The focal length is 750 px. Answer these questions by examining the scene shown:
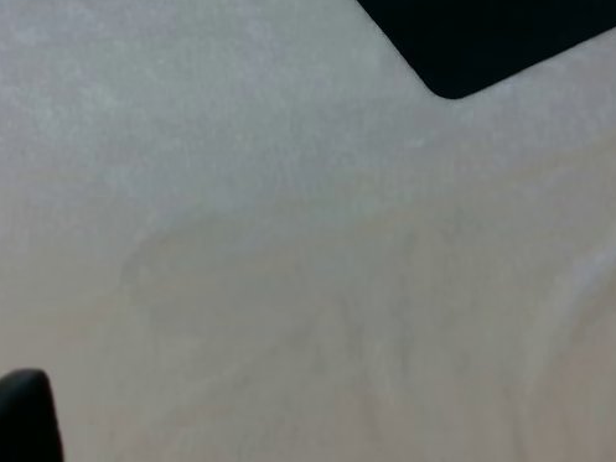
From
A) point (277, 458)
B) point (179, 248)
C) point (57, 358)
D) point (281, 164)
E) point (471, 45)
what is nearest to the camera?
point (277, 458)

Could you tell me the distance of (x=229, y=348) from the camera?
0.366 metres

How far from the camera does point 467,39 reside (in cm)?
46.7

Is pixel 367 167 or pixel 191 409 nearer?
pixel 191 409

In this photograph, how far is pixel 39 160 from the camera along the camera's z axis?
0.424 m

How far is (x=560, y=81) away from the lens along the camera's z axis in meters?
0.450

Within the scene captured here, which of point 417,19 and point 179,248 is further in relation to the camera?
point 417,19

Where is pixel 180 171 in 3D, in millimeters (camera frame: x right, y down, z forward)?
(-70, -33, 420)

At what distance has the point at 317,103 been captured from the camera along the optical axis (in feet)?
1.455

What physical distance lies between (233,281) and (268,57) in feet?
0.503

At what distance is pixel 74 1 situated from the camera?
0.487m

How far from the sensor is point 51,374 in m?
0.361

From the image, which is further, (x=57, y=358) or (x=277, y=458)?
(x=57, y=358)

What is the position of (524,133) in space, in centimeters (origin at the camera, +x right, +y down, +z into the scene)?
(12.5, -5.7, 43.0)

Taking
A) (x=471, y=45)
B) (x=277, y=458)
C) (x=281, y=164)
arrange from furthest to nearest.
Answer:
(x=471, y=45)
(x=281, y=164)
(x=277, y=458)

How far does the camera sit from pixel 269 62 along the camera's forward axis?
0.460 m

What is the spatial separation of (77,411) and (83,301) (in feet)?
0.945

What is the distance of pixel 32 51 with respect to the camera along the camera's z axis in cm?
46.6

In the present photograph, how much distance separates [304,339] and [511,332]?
0.102m

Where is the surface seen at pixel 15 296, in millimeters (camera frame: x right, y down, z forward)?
(-144, 33, 382)

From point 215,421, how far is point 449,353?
0.380 ft

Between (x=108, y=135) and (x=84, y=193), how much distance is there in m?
0.040

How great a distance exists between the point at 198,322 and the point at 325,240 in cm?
7.8
